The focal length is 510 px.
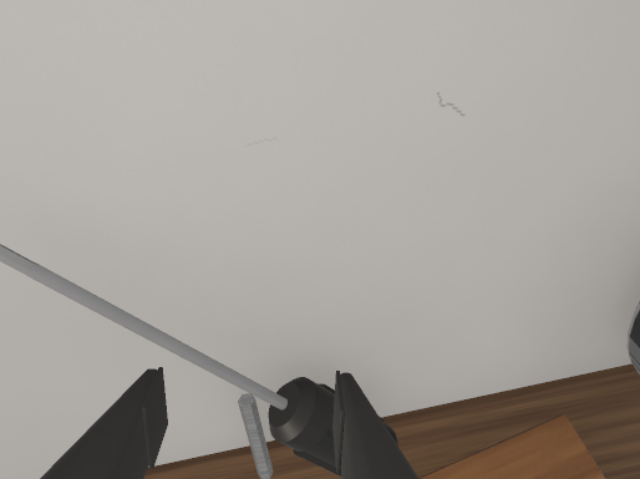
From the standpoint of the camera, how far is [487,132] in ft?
0.384

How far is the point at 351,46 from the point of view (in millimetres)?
103

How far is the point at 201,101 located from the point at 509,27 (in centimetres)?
6.4

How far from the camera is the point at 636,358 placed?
0.492 feet

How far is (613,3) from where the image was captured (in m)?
0.105

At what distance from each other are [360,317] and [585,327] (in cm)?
7.0

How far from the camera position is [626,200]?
0.436 feet

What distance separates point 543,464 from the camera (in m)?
0.167

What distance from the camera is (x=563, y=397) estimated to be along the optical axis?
0.561 ft

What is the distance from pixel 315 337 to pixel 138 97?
0.080m

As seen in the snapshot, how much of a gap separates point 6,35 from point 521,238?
0.124 meters

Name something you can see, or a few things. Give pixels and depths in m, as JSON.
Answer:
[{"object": "screwdriver", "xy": [289, 409], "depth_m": 0.138}]

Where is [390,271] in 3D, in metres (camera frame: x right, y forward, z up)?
(0.018, 0.136, -0.009)

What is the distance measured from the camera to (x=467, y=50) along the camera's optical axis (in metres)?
0.106

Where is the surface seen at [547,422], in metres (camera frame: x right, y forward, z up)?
(0.077, 0.175, -0.062)
